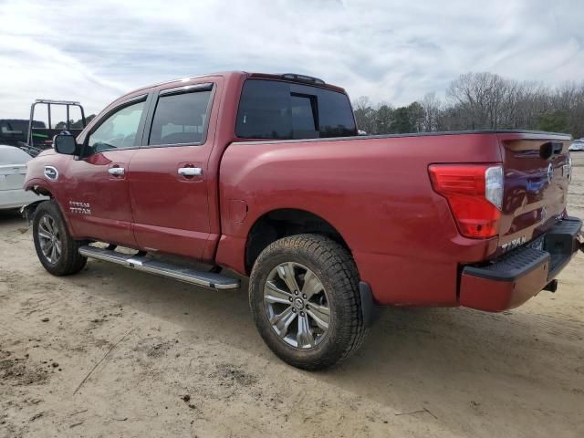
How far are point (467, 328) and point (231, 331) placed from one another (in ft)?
6.34

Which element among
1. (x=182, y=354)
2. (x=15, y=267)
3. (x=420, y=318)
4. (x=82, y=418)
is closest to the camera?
(x=82, y=418)

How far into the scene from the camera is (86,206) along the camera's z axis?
4.67 metres

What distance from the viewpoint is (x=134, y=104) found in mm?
4441

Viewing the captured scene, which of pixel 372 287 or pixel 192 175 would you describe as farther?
pixel 192 175

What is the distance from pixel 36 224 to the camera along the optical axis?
5.42 meters

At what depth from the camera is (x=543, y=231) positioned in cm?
304

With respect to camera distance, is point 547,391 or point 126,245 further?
point 126,245

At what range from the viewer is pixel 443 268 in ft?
7.98

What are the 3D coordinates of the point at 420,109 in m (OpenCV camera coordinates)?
(6.69, -5.69, 24.36)

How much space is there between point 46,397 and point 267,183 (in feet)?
6.21

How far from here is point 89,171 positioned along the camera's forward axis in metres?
4.57

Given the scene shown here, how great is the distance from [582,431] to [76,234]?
4665 millimetres

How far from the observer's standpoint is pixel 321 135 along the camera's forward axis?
4.34m

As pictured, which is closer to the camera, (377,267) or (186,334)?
(377,267)

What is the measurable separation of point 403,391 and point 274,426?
0.87 meters

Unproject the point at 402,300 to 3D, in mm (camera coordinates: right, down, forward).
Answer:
(625, 460, 2631)

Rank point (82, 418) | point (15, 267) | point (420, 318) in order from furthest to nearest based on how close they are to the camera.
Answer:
point (15, 267) > point (420, 318) > point (82, 418)

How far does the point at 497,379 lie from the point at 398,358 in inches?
25.9

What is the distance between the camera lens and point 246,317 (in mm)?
4105

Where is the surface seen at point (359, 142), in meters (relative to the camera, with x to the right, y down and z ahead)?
(0.40, -0.44, 2.72)

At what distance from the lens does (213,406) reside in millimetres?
2744

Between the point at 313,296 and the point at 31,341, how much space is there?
2.27 m
